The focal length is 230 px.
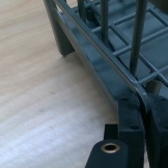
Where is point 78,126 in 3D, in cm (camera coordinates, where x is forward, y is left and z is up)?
(14.3, 0.3, -2.7)

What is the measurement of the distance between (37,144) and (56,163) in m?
0.02

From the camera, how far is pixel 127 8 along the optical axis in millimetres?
167

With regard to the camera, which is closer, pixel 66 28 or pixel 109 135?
pixel 109 135

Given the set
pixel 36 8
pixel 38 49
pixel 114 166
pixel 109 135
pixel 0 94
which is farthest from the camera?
pixel 36 8

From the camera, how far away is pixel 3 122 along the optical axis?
0.15 metres

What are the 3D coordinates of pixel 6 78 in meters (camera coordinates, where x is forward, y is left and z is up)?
(0.165, 0.052, 0.003)

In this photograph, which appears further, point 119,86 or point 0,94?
point 0,94

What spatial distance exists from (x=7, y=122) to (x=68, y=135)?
0.128 ft

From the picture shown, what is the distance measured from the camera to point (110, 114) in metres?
0.15

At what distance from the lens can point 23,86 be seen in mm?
161

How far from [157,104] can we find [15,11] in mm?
159

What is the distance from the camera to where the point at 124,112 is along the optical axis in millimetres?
86

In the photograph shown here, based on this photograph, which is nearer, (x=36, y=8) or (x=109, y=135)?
(x=109, y=135)

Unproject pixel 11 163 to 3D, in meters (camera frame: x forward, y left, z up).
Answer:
(0.133, 0.040, -0.046)

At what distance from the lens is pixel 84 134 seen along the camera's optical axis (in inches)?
5.49

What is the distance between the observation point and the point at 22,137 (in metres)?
0.14

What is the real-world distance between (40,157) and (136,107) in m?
0.07

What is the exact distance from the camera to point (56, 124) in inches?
5.69

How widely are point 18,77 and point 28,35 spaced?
0.04 m

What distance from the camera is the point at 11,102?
6.10 inches

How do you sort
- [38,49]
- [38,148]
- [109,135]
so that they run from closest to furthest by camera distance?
[109,135] → [38,148] → [38,49]

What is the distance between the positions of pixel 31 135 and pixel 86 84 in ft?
0.16
